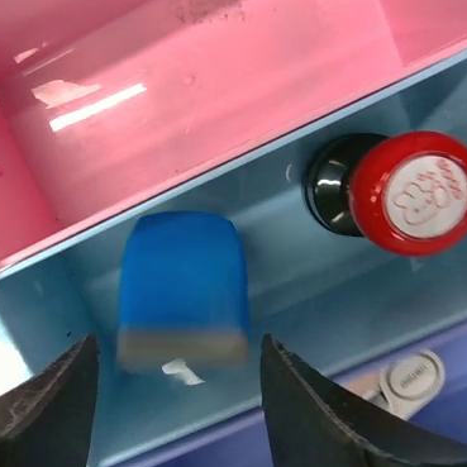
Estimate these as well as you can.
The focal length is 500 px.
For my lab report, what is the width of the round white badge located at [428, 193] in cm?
2.3 centimetres
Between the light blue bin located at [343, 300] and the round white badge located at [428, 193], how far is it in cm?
7.4 centimetres
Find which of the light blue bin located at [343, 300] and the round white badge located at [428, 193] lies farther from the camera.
the light blue bin
